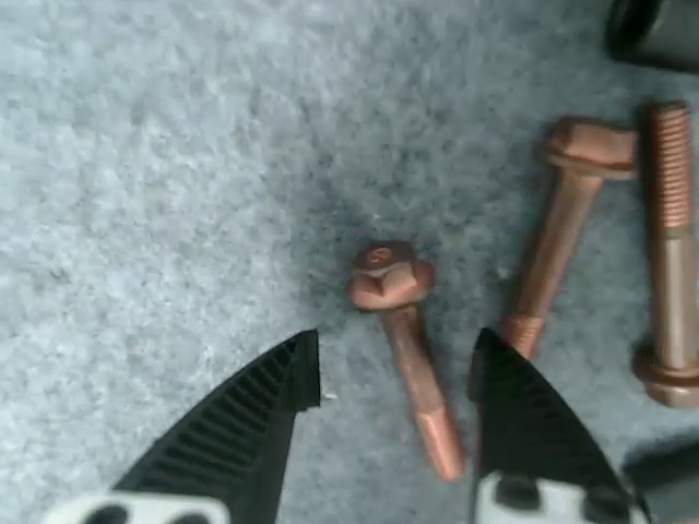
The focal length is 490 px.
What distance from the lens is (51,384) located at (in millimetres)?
133

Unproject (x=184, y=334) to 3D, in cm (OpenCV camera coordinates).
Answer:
(-4.3, 1.9, 12.9)

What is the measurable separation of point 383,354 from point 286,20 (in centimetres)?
8.4

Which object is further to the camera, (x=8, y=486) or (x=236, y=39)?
(x=8, y=486)

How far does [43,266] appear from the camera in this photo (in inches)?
4.76

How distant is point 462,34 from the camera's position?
10.6 centimetres

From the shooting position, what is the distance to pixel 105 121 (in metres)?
0.109

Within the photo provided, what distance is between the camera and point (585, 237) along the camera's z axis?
0.123 metres

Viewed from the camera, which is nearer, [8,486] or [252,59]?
[252,59]

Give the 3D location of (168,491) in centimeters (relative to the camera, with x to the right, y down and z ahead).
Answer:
(-2.8, 3.7, 7.9)

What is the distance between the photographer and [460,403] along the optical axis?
0.141m

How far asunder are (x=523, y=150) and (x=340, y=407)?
0.274ft

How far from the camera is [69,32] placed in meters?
0.103

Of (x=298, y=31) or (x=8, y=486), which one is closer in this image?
(x=298, y=31)

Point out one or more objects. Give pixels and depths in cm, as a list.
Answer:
- carpet (165, 164): 11.3 cm
- copper bolt (403, 317): 11.5 cm

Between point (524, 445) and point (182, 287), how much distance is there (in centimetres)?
8.6

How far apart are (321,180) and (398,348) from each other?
1.77 inches

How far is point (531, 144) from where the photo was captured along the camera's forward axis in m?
0.114
